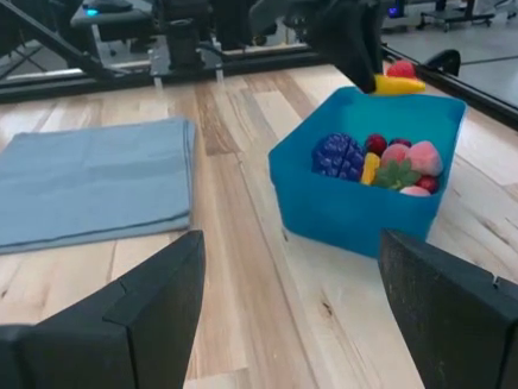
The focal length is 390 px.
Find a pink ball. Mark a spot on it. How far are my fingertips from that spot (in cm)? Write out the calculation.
Where the fingertips would meet: pixel (292, 241), depth ≈ 10.9 cm
Pink ball: pixel (424, 157), depth ≈ 33.4 cm
Forward = object depth − fingertip depth = 33.4 − 10.9 = 22.5 cm
Right of the fingertips ≈ 13.7 cm
Down from the fingertips ≈ -3.5 cm
Total distance = √(forward² + right² + down²) = √(22.5² + 13.7² + (-3.5)²) = 26.6 cm
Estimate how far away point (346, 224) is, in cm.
28.1
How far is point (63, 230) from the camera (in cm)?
33.6
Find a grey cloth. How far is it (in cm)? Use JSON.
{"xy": [86, 186], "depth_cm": 39.4}
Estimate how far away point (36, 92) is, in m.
0.641
